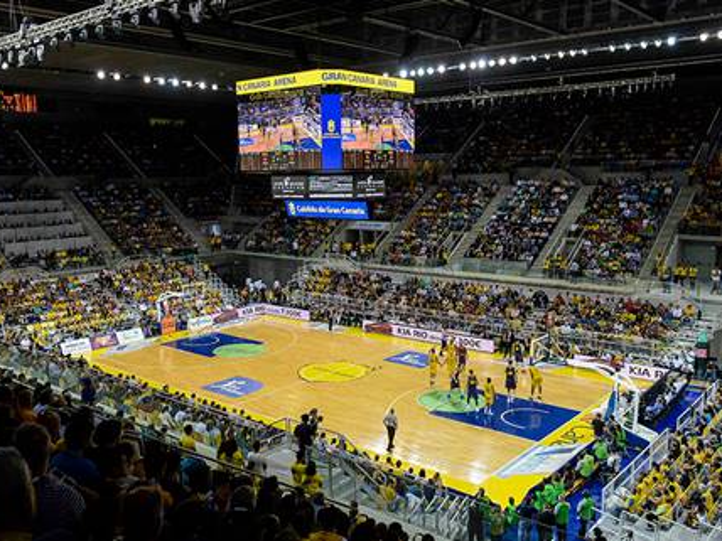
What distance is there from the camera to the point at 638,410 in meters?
19.4

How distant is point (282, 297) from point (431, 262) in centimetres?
834

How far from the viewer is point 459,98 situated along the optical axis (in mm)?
31926

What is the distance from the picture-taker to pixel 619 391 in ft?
73.6

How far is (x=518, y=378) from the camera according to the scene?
25100 millimetres

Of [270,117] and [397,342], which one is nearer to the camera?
[270,117]

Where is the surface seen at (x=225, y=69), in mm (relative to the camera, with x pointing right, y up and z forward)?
(-6422, 9485, 32833)

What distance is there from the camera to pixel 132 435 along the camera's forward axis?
7405 mm

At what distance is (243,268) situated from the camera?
144 ft

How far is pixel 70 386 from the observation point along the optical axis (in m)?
17.6

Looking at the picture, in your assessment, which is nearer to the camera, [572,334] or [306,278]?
[572,334]

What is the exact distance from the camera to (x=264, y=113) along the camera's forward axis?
25.1 metres

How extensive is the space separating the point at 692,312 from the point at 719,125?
14.7 m

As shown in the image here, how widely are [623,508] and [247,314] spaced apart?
25.6 m

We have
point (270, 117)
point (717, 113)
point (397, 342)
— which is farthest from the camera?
point (717, 113)

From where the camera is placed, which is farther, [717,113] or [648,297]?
[717,113]

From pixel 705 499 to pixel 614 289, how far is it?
17.9 metres

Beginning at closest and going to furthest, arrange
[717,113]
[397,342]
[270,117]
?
1. [270,117]
2. [397,342]
3. [717,113]

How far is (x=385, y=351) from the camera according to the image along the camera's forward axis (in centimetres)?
2893

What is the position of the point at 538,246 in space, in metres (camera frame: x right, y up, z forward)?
(8.59, 1.14, 33.84)

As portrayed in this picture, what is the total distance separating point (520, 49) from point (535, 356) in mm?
12672

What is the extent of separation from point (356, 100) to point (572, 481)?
14109 mm

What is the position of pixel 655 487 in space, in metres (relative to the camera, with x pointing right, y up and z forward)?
(5.47, -4.05, 13.06)
